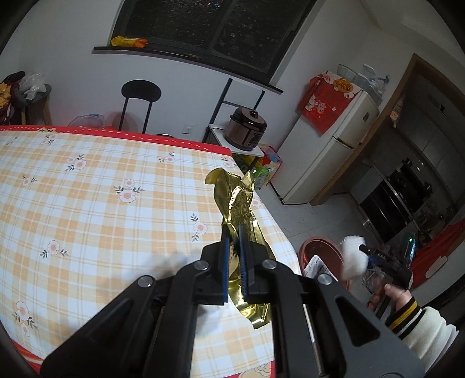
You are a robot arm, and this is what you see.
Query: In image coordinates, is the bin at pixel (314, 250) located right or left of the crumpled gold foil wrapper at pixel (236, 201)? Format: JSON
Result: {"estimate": "right"}
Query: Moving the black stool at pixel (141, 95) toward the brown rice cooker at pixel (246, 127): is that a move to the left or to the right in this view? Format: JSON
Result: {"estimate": "right"}
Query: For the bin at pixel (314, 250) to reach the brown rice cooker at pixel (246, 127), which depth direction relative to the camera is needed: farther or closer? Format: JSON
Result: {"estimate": "farther"}
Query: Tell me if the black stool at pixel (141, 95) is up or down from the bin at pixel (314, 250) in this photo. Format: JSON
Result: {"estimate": "up"}
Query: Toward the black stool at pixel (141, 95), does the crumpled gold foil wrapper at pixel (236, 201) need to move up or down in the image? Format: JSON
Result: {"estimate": "up"}
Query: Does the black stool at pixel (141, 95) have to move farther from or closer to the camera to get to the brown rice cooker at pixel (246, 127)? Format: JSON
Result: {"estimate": "farther"}
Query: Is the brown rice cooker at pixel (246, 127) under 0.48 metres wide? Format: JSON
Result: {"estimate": true}
